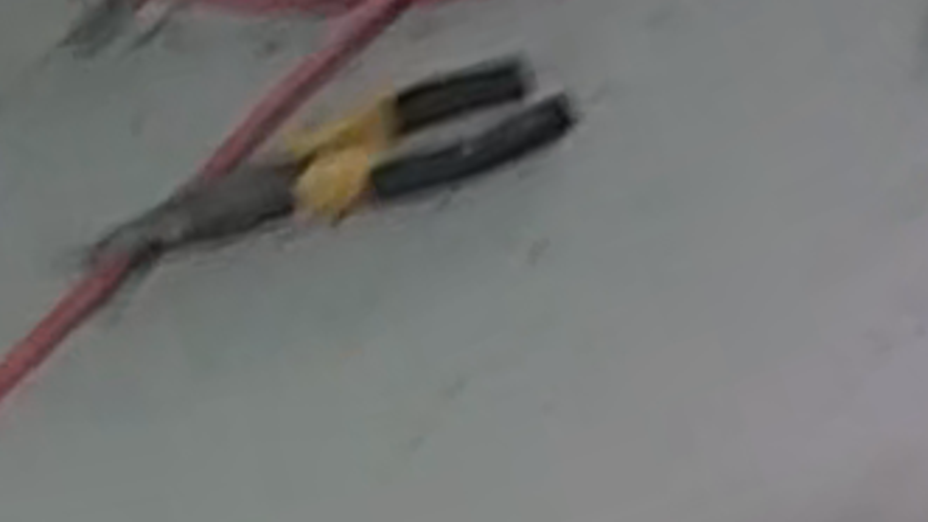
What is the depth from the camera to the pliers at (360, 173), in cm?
74.3
